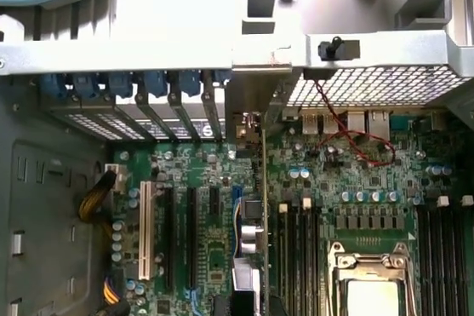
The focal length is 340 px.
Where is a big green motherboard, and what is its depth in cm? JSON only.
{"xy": [371, 251], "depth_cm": 29.6}
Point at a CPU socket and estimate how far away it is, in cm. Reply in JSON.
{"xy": [371, 287], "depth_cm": 28.6}
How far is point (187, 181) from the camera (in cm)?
31.1
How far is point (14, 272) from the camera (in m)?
0.18
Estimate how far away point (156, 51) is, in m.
0.16
